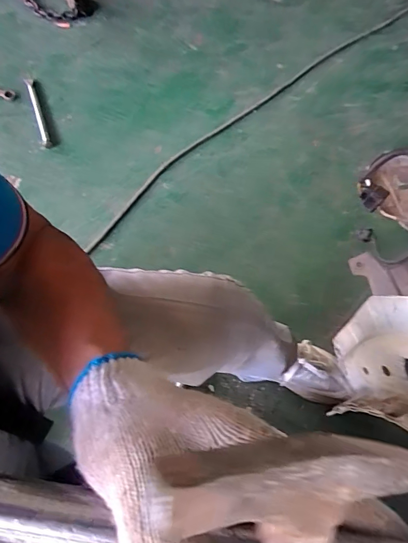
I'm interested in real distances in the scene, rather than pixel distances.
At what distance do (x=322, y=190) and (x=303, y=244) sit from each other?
16.8 cm

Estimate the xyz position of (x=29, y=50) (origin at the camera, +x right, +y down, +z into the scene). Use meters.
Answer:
(-0.511, -0.647, 1.207)

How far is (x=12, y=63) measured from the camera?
1165 mm

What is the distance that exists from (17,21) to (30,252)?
4.054 ft

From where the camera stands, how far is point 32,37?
1.225 meters

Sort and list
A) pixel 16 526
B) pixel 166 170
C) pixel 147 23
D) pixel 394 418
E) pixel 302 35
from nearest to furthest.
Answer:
1. pixel 16 526
2. pixel 394 418
3. pixel 166 170
4. pixel 147 23
5. pixel 302 35

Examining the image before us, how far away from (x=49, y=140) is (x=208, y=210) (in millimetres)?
449

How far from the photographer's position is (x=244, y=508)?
0.379 feet

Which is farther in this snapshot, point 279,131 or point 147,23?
point 147,23

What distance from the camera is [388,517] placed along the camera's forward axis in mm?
179

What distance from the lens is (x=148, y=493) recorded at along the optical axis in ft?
0.486

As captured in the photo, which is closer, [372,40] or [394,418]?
[394,418]

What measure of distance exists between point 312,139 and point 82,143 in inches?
24.90

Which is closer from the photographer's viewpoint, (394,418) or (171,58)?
(394,418)

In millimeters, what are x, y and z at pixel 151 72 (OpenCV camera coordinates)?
(-154, -585, 1213)

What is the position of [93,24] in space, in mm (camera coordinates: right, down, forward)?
(-341, -767, 1279)

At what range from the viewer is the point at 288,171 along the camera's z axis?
108.0 cm

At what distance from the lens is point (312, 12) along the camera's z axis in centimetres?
143.4

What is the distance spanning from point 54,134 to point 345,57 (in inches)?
36.71

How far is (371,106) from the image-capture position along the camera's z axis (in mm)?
1238

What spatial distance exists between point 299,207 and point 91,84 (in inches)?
27.28

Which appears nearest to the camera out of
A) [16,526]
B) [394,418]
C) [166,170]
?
[16,526]

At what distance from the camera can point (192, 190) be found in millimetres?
1046
